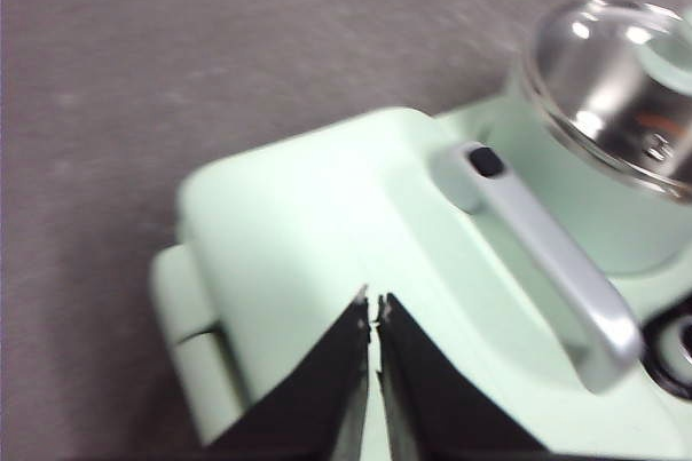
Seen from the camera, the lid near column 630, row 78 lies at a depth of 29.8 cm.
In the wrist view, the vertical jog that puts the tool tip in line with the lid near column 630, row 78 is 2.6 cm up.
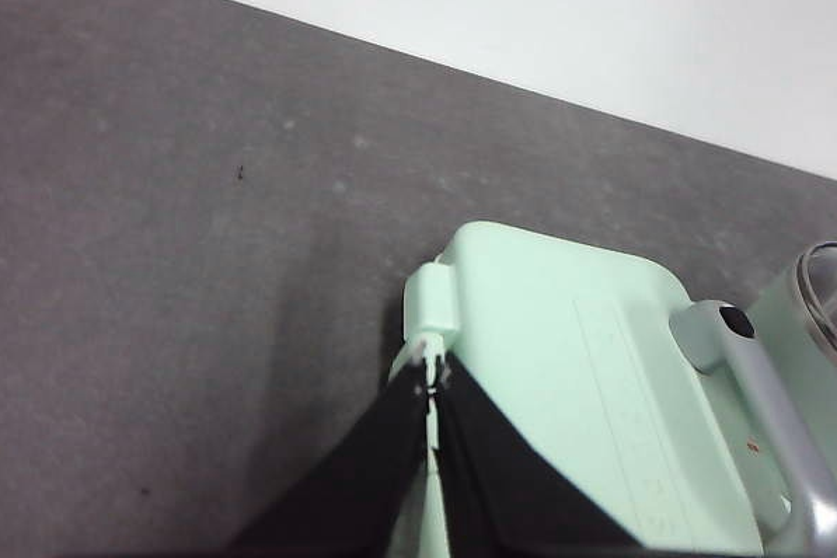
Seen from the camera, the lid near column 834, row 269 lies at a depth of 41.3 cm.
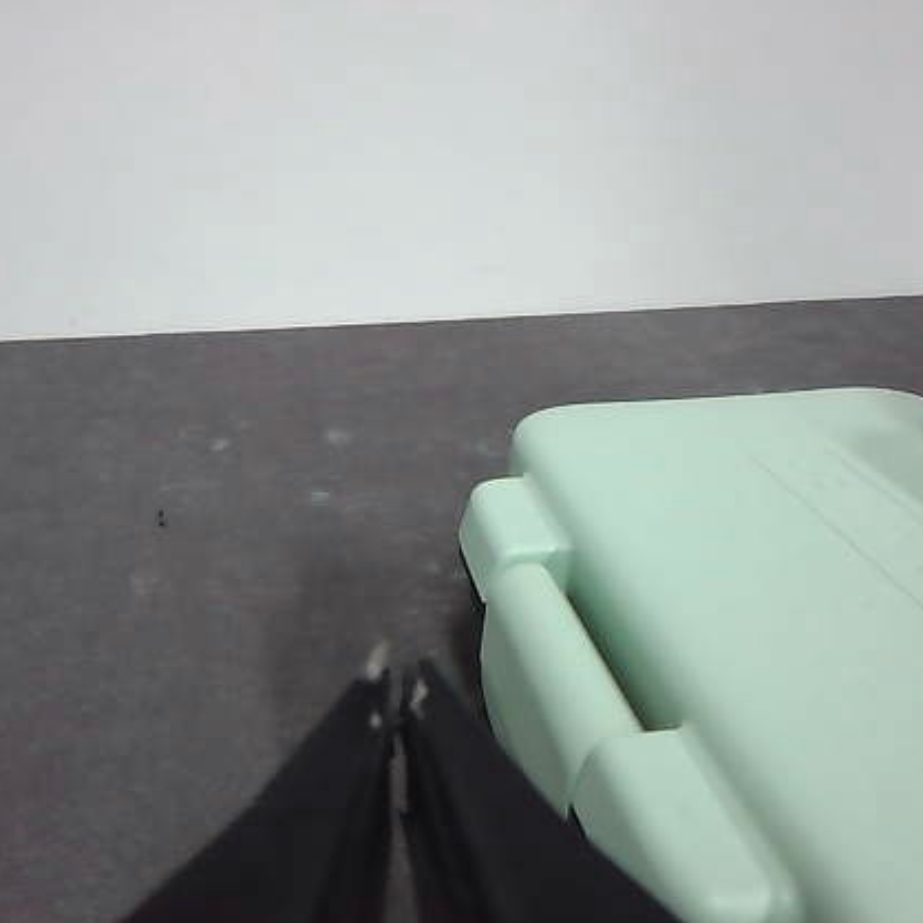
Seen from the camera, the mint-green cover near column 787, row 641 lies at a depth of 23.4 cm.
